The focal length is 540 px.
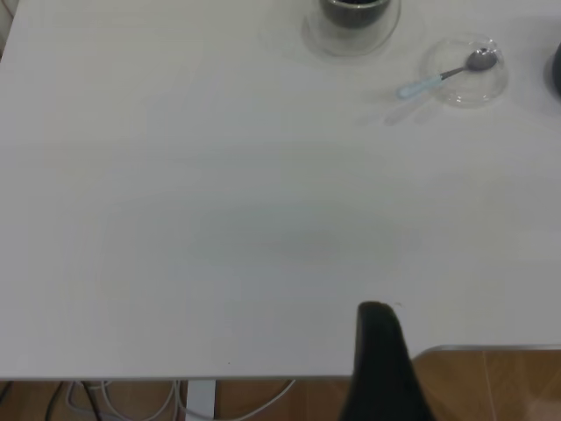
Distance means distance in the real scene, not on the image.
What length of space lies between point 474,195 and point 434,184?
38 millimetres

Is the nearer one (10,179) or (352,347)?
(352,347)

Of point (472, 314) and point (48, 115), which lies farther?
point (48, 115)

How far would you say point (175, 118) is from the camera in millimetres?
554

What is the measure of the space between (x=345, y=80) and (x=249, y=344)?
0.975ft

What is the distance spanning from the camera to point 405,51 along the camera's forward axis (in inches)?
23.32

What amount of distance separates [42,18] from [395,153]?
42.4 cm

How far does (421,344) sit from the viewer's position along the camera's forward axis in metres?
0.46

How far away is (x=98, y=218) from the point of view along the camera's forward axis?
1.656 ft

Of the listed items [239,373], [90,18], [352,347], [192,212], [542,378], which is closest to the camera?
[352,347]

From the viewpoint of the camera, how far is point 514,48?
59.2 cm

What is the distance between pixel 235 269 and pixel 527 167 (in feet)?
0.98

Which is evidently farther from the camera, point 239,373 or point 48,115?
point 48,115

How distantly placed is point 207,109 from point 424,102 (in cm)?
22.6

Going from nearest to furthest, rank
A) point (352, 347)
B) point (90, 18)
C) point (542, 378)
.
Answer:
point (352, 347) → point (90, 18) → point (542, 378)

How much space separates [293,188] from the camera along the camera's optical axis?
51.9cm

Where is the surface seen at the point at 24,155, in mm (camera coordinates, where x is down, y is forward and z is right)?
(-60, 535, -258)

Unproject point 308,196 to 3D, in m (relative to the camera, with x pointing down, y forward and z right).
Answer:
(-0.019, 0.515, 0.022)

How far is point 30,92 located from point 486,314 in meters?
0.50

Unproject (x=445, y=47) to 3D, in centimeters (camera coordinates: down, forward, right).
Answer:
(-18.6, 59.3, 17.4)

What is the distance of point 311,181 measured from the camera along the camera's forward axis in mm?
523

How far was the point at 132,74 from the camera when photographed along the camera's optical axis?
578 millimetres

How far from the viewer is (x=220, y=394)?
131.9 cm
